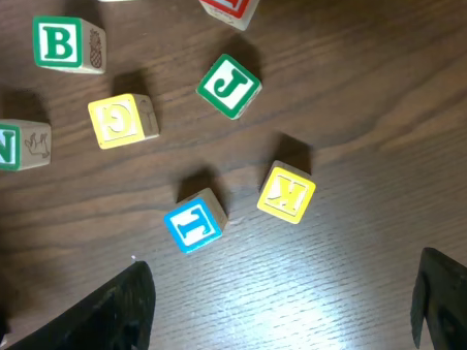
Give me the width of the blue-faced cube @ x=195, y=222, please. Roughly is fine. 4 centimetres
